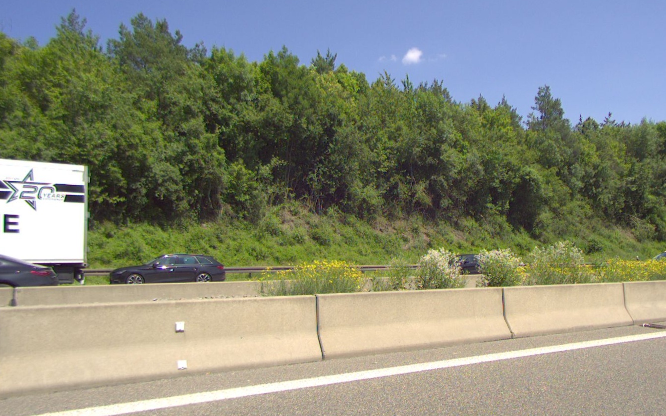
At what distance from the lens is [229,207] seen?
35.9 metres

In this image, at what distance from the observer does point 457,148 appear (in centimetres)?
4783

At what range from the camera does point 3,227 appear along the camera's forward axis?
14491 millimetres

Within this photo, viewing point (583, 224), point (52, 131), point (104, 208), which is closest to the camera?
point (104, 208)

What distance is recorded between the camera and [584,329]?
8499 millimetres

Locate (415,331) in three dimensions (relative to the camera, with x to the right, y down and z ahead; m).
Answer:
(1.24, 1.78, 7.18)

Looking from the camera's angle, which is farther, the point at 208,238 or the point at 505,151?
the point at 505,151

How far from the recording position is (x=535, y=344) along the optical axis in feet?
23.1

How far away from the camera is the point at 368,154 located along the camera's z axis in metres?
42.4

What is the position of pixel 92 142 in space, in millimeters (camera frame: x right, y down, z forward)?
(-14609, -3798, 30906)

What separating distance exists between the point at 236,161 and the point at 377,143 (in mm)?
13266

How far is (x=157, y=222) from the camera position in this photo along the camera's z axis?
32452 millimetres

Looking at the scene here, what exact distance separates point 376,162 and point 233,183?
1347cm

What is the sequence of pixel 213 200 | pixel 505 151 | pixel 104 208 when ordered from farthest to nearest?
pixel 505 151, pixel 213 200, pixel 104 208

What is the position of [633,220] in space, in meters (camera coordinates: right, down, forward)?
(36.22, 1.36, 57.13)

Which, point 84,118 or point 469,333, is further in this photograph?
point 84,118

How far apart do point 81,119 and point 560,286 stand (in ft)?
95.3

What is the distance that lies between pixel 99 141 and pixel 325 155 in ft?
53.8

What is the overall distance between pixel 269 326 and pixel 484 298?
381 centimetres

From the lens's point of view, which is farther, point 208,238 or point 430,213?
point 430,213

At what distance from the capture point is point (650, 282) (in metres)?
10.3

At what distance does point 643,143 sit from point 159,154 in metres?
59.5

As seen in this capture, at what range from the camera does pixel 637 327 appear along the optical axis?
8636 mm
